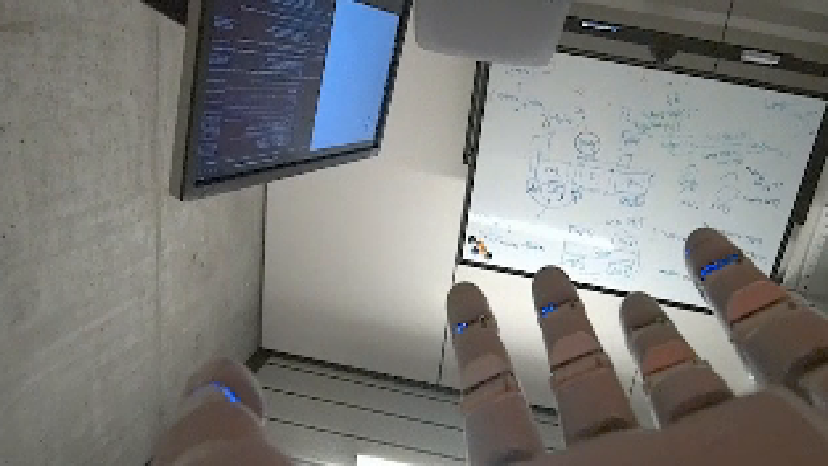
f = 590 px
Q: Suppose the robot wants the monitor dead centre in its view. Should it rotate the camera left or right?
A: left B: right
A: A
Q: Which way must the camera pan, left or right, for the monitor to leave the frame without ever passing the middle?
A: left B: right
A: B
